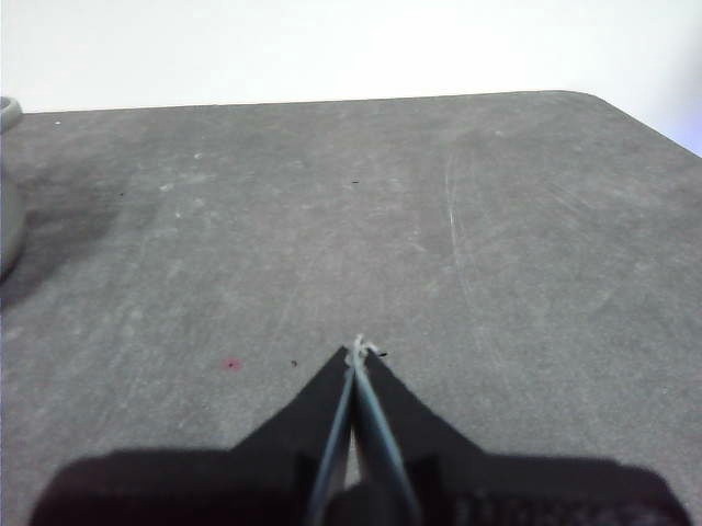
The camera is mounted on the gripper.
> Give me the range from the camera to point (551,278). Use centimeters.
35.4
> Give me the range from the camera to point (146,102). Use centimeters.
70.3
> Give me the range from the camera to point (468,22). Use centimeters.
67.4
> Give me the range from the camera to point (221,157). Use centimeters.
55.3
